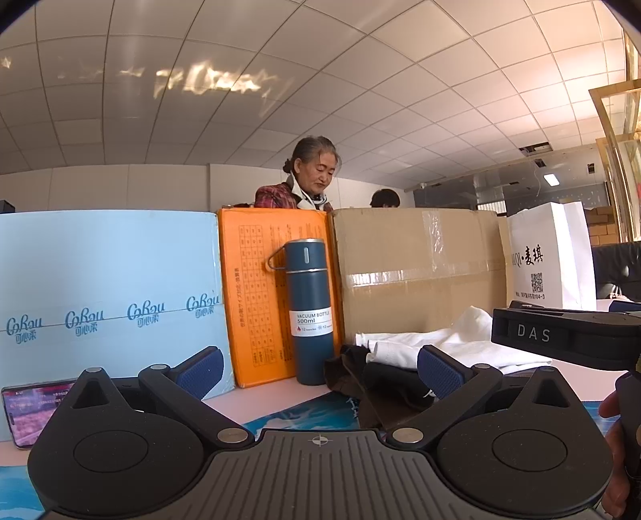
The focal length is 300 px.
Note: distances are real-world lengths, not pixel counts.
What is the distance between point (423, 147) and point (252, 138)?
254.1cm

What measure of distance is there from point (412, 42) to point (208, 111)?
2226 millimetres

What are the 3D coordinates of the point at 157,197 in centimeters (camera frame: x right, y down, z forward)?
(-229.3, -107.9, 360.0)

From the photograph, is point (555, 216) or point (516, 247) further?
point (516, 247)

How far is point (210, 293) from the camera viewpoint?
0.414 metres

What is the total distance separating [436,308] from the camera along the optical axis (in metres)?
0.567

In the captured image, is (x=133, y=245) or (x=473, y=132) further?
(x=473, y=132)

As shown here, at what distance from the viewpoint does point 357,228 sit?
533 mm

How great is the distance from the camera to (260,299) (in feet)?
1.534

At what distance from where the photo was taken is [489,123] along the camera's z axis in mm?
3116

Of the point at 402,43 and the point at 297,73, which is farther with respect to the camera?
the point at 297,73

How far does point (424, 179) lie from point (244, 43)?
4590mm

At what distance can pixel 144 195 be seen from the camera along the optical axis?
3483 mm

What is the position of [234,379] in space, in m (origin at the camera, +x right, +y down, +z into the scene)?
(-0.138, 0.166, 0.438)

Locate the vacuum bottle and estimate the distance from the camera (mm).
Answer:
(310, 312), 439 mm

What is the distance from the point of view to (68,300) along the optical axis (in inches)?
10.24

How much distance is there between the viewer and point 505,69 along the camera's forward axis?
1.951m

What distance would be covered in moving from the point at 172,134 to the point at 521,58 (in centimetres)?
391.9
